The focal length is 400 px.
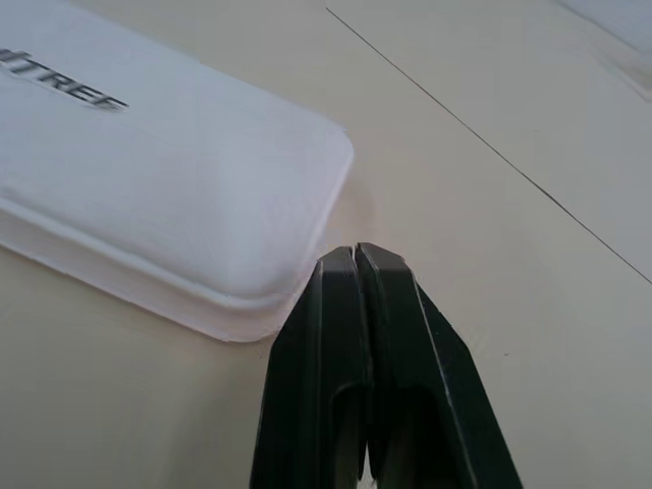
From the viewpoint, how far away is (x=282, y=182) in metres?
0.119

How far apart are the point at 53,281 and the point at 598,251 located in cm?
23.1

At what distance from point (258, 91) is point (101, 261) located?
8.3cm

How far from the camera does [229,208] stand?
0.107 meters

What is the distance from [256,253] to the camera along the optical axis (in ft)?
0.331

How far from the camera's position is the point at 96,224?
0.094 meters

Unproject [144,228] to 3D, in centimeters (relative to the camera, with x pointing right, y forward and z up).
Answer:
(-4.2, 9.6, 0.4)

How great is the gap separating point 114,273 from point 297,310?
0.171ft

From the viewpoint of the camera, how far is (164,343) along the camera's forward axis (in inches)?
3.98

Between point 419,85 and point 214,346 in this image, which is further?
point 419,85

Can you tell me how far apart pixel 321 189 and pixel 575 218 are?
158 millimetres

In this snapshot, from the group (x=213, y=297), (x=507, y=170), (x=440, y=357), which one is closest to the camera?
(x=440, y=357)

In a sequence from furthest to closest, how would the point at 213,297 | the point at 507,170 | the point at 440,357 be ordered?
the point at 507,170
the point at 213,297
the point at 440,357

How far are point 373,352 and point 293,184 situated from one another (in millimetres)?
69

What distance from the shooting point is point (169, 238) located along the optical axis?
0.316 ft

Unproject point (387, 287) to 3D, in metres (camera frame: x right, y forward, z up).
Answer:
(0.012, 0.069, -0.007)

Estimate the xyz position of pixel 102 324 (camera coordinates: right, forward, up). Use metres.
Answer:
(-0.055, 0.100, -0.020)

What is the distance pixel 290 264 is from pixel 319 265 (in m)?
0.023

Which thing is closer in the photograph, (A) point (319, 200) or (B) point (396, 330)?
(B) point (396, 330)

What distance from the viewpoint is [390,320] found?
2.50 inches

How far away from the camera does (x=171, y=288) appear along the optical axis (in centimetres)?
9.3

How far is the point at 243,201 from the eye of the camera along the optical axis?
0.359 feet

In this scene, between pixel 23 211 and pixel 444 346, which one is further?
pixel 23 211
